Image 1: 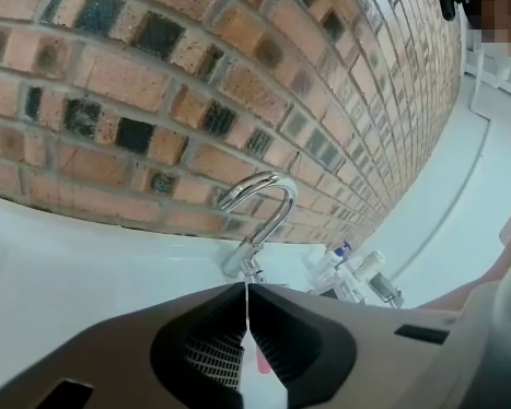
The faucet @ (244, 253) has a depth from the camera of 336 millimetres.
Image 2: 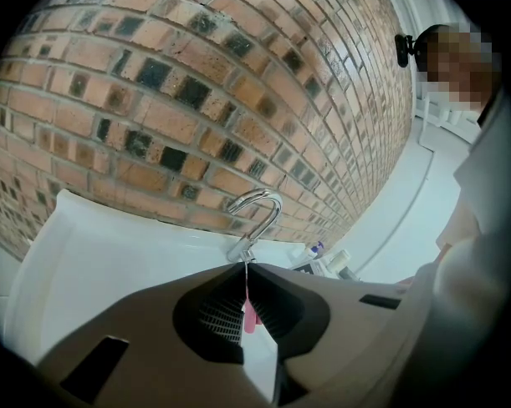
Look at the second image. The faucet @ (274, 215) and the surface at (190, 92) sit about 312 millimetres from each other.
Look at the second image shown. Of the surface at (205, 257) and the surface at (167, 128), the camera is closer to the surface at (167, 128).
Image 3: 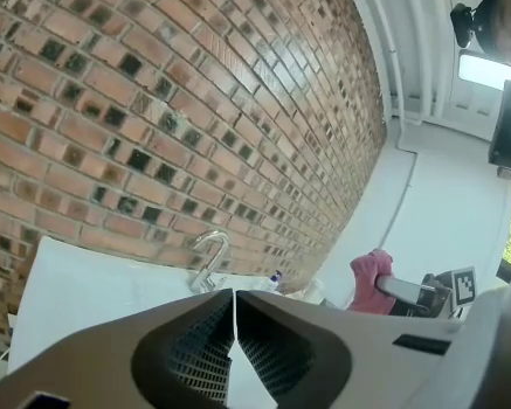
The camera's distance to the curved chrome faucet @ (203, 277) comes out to 583 millimetres.
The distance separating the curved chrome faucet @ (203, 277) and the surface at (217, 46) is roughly 729 millimetres.
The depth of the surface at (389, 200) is 1534 millimetres.
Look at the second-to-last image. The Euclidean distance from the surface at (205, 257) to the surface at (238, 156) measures 290 millimetres.
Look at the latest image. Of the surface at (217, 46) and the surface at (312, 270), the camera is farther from the surface at (312, 270).
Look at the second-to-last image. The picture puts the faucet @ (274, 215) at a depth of 312 millimetres.
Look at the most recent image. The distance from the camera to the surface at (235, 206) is 643 millimetres.
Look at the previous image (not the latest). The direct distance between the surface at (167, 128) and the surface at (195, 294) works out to 248 millimetres.
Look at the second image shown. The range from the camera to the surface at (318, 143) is 331 millimetres.
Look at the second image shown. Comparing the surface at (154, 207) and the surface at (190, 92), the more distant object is the surface at (154, 207).
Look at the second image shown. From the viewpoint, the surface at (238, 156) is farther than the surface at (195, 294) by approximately 204 millimetres.
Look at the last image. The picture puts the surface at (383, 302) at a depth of 249 millimetres.
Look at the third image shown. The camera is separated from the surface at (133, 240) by 442 millimetres.
